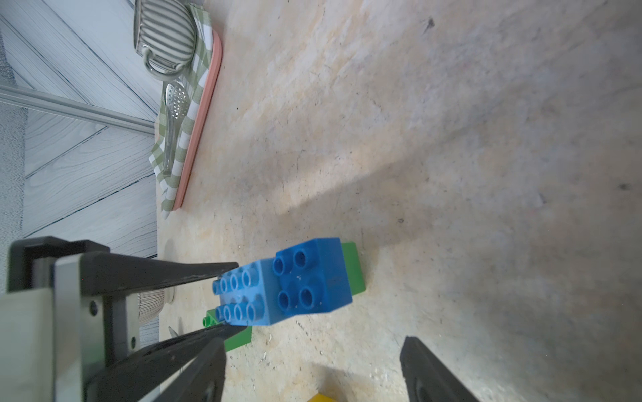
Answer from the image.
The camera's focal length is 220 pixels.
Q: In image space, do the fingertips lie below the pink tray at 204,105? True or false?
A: True.
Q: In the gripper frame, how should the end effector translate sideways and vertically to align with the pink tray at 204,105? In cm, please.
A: 17cm to the left and 7cm up.
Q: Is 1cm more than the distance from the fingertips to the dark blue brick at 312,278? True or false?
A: False.
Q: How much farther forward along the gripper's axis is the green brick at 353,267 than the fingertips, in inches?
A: ~2in.
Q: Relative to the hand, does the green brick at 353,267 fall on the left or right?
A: Right.
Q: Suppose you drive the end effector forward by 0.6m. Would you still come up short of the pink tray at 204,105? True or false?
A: False.
